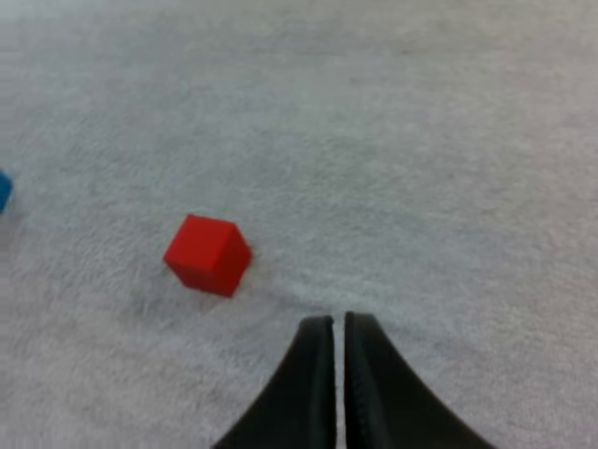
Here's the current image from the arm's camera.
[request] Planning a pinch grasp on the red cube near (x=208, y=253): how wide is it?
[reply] 4.9 centimeters.
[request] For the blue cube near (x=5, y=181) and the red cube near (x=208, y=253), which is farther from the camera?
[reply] The blue cube.
